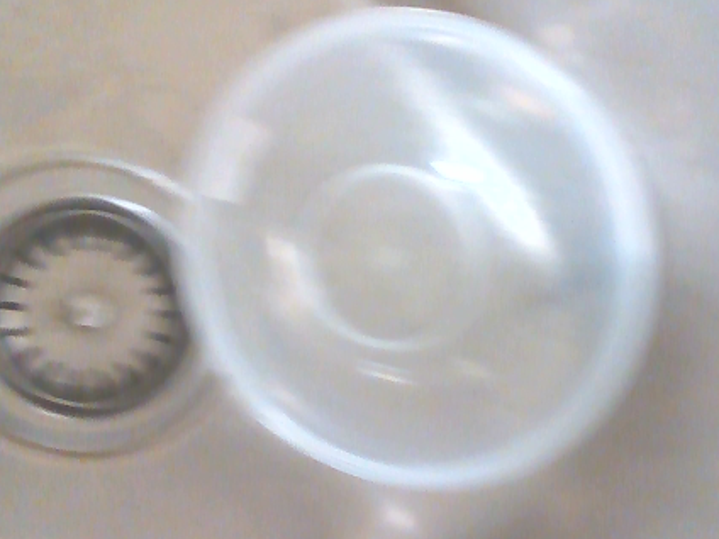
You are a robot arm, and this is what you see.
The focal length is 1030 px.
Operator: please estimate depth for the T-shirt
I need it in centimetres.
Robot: No T-shirt in this image
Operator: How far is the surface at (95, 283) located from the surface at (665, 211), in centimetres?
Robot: 23
